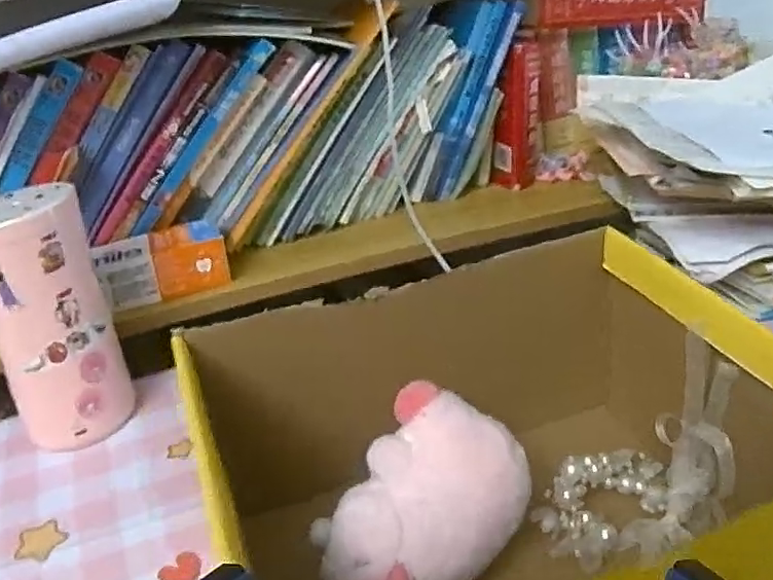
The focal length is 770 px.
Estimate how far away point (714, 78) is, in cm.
68.6
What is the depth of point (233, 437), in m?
0.369
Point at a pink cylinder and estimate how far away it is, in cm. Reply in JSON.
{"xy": [49, 317], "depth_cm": 41.6}
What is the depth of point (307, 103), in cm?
58.1
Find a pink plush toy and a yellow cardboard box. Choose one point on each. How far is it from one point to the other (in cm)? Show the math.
Pink plush toy: pixel (425, 513), depth ≈ 31.4 cm
Yellow cardboard box: pixel (738, 327), depth ≈ 32.1 cm
Difference in the image plane ≈ 15.7 cm
Depth difference = 32.1 − 31.4 = 0.7 cm
Distance = √(difference in the image plane² + depth difference²) = √(15.7² + 0.7²) = 15.7 cm
